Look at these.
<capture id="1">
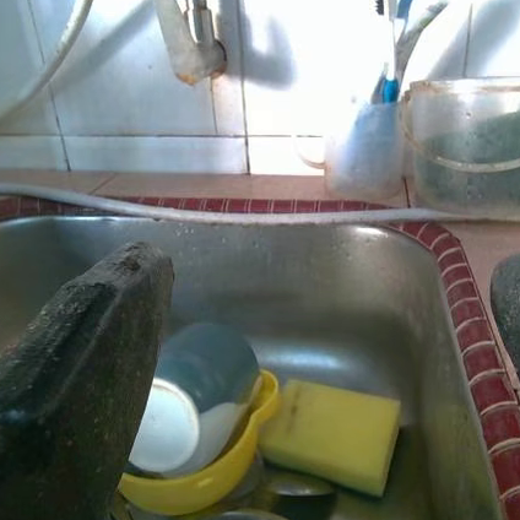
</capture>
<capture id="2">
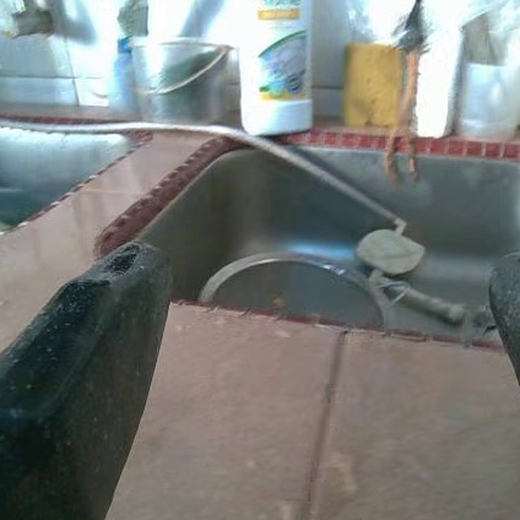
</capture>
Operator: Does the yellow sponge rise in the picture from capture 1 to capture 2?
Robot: Yes
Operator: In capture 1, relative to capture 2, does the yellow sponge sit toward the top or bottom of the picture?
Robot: Bottom
